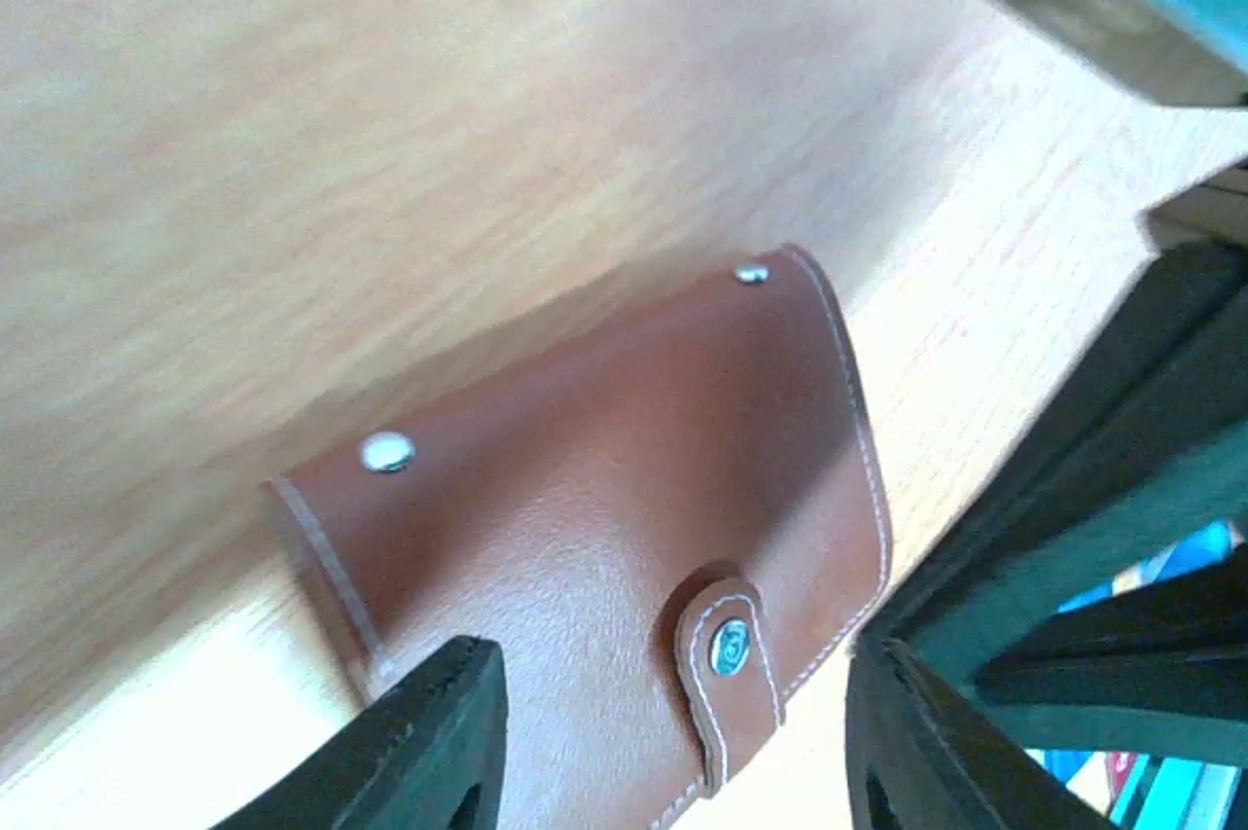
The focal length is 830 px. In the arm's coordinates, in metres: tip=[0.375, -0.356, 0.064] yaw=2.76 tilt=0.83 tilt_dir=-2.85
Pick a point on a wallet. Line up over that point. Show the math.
Wallet: at (647, 507)
Where the gripper would land: (539, 627)
Offset right in the image: about 0.018 m
Offset up in the image: about 0.017 m
Image right, in the arm's axes = (cos(yaw), sin(yaw)) = (cos(2.76), sin(2.76)) = (-0.928, 0.372)
Image up, in the arm's axes = (-sin(yaw), cos(yaw)) = (-0.372, -0.928)
Move = offset right * image right + offset up * image up = 0.018 * (-0.928, 0.372) + 0.017 * (-0.372, -0.928) = (-0.023, -0.009) m
New position = tip + move = (0.375, -0.356) + (-0.023, -0.009) = (0.352, -0.365) m
Distance to move = sqrt((-0.023)^2 + (-0.009)^2) = 0.025 m
Already lined up (within 0.02 m)? 0.025 >= 0.02, so no
